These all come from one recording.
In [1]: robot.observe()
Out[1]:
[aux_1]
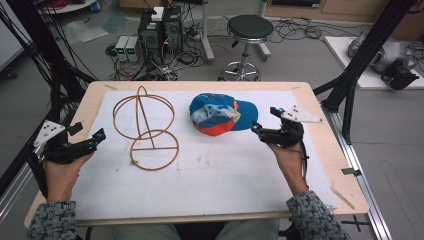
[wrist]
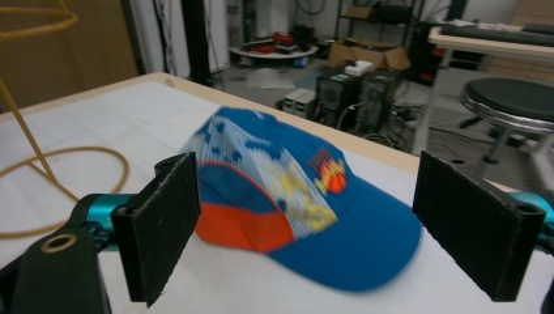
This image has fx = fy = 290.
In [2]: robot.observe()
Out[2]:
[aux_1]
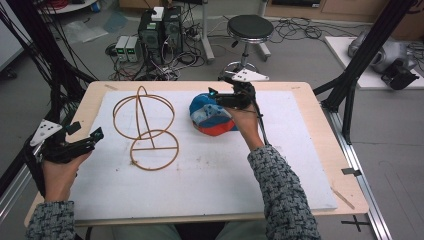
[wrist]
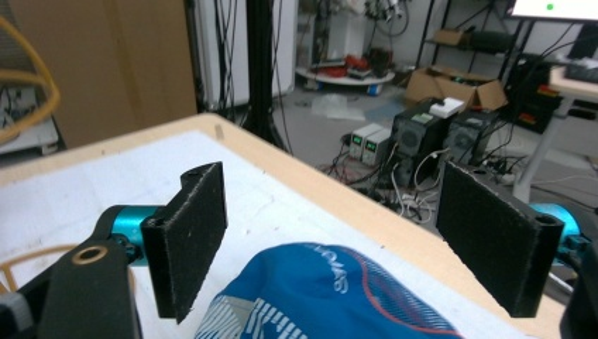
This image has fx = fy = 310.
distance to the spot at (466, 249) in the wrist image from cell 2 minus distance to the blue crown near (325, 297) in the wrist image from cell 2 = -8 cm.
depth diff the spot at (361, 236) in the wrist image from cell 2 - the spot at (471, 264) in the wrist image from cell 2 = 26 cm.
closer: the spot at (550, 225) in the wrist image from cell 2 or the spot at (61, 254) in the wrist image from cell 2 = The spot at (550, 225) in the wrist image from cell 2.
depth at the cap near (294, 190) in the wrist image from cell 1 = 25 cm.
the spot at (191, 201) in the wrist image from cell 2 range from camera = 8 cm.
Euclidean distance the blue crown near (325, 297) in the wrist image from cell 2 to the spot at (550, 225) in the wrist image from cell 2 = 13 cm.
